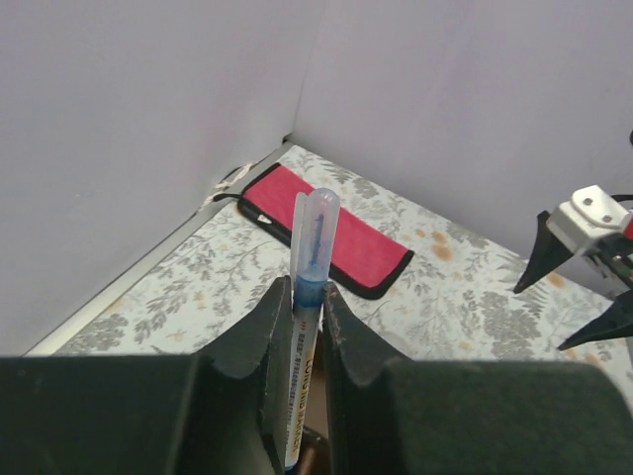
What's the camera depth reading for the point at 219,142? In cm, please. 61.2 centimetres
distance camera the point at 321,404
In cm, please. 35.7 centimetres
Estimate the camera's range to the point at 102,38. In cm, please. 31.7 centimetres
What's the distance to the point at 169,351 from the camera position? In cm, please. 43.9 centimetres
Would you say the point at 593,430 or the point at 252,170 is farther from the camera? the point at 252,170
